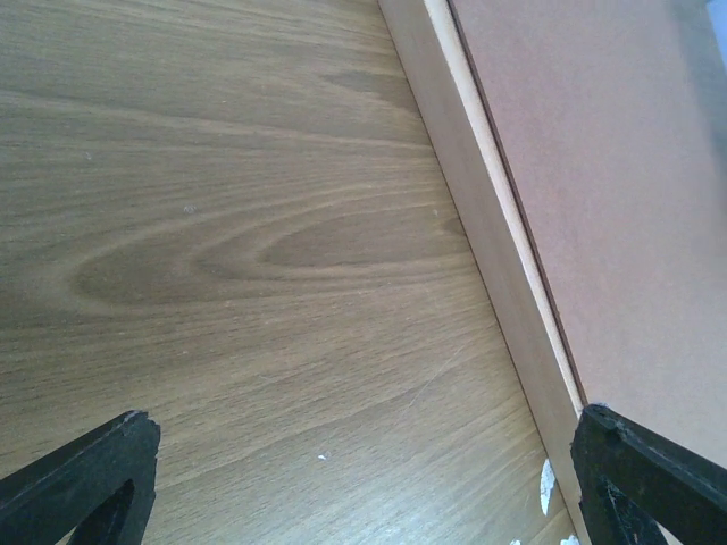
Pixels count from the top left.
From the camera's viewpoint, the closer of the spot at [235, 296] and the spot at [485, 28] is the spot at [235, 296].
The estimated depth of the spot at [361, 493] from the camera is 16.5cm.
From the lens, the spot at [342, 387] is about 16.9cm away.
In camera coordinates, the spot at [193, 158] has a depth of 15.1cm.
